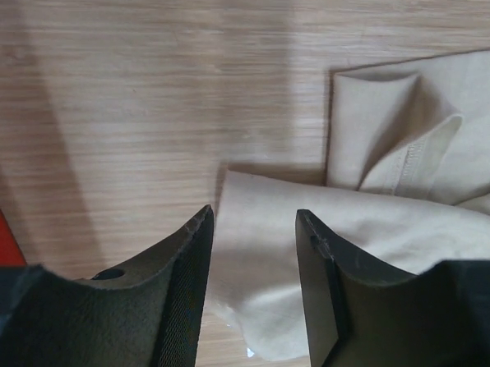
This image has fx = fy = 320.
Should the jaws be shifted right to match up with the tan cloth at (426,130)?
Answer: Yes.
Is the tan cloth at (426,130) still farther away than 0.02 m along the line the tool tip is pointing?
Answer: Yes.
